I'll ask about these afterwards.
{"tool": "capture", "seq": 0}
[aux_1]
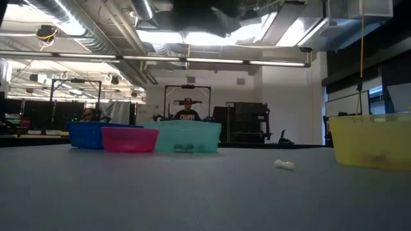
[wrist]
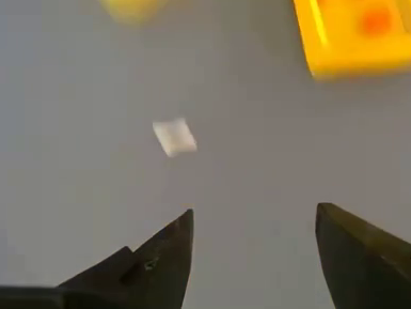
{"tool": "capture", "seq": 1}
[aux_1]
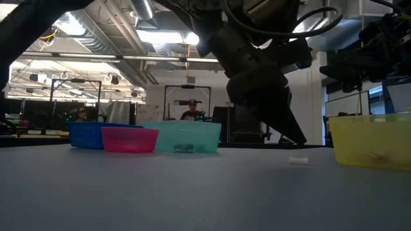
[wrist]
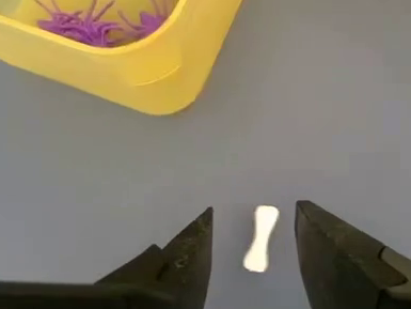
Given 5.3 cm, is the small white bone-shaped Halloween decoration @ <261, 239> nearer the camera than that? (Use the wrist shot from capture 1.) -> no
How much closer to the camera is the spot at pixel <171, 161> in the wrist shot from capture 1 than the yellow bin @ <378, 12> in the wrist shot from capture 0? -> 15.6 cm
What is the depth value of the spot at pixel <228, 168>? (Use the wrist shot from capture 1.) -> around 14.1 cm
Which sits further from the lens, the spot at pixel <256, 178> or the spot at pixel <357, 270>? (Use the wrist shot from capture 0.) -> the spot at pixel <256, 178>
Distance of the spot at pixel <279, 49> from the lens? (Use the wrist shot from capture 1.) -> around 15.2 cm
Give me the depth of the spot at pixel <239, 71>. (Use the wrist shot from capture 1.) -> around 15.2 cm
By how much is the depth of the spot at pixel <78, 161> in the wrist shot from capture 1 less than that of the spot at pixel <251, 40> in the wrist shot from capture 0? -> 14.1 cm
